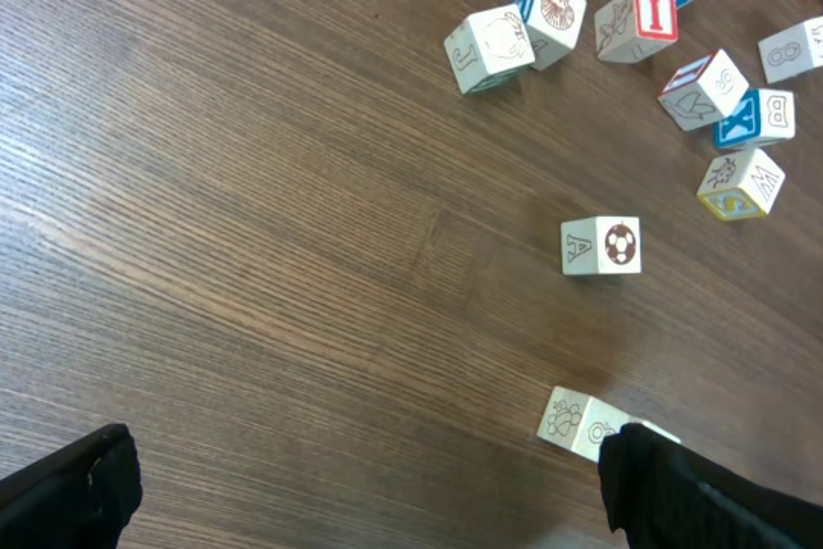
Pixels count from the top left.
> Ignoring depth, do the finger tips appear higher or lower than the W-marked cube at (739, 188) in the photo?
lower
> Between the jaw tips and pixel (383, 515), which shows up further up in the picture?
the jaw tips
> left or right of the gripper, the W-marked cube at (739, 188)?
right
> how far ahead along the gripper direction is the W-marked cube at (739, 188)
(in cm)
21.8
